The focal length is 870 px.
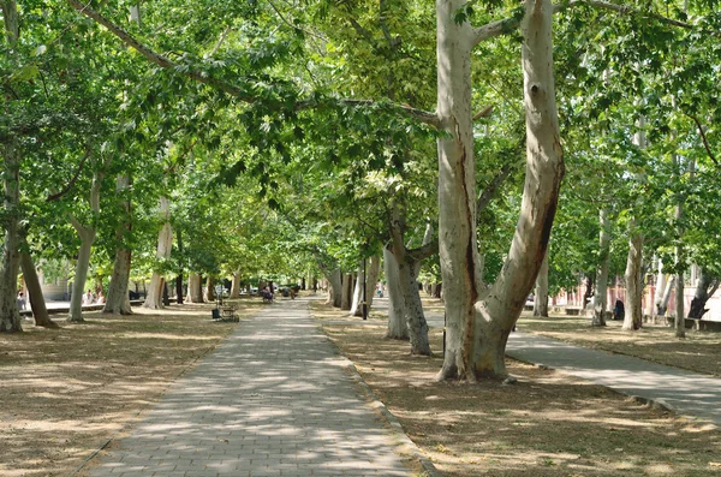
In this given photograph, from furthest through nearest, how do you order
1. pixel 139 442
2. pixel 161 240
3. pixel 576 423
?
pixel 161 240, pixel 576 423, pixel 139 442

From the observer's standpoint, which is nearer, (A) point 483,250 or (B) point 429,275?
(A) point 483,250

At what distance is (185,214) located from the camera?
1626 inches

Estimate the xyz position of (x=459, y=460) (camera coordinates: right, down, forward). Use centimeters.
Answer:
(89, 201, 780)

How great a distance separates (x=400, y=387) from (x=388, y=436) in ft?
15.7

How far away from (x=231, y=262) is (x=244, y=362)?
36.4 metres

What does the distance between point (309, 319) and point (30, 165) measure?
58.9 ft

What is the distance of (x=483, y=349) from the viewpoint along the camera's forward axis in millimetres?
13180

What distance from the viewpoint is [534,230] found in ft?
40.2

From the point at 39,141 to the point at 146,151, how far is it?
5.68 metres

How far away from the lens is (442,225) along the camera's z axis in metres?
13.0

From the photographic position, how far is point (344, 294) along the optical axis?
1848 inches

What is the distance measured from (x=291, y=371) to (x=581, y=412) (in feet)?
17.9

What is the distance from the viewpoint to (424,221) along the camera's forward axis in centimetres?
1970

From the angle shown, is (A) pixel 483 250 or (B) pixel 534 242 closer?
(B) pixel 534 242

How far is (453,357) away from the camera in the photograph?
13.4m

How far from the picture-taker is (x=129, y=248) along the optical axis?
29688 millimetres

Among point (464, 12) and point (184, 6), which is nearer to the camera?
point (464, 12)

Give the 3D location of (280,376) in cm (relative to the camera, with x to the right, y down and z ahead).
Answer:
(-131, 226, 1415)

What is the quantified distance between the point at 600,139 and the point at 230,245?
93.7ft

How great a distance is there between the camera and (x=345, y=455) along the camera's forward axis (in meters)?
7.59

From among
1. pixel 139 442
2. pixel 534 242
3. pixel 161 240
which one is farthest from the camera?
pixel 161 240

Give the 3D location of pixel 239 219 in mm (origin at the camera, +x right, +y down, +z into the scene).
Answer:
(-6037, -961, 43250)
